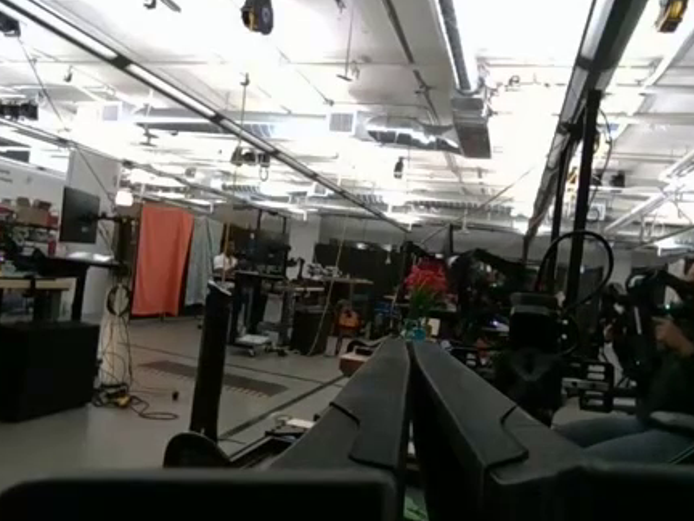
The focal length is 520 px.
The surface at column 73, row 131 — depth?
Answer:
Looks like 5.059 m.
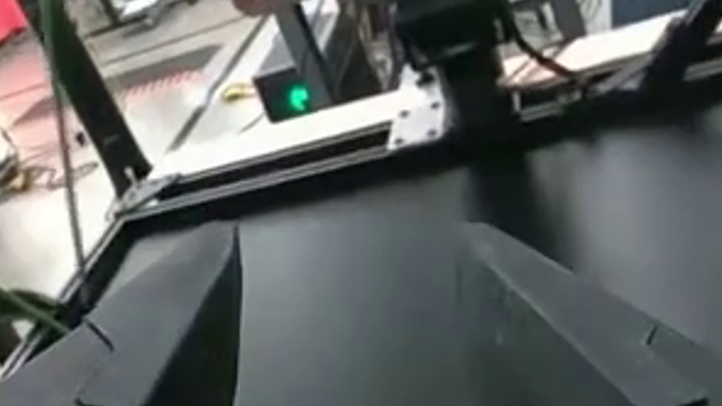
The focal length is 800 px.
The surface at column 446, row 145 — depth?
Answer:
Looks like 0.685 m.
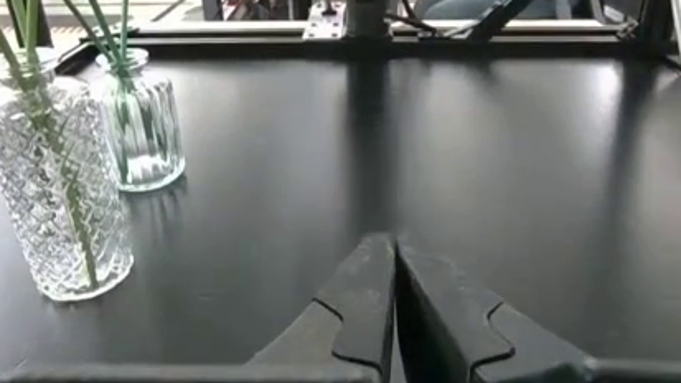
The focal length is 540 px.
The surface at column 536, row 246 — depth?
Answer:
Looks like 0.340 m.
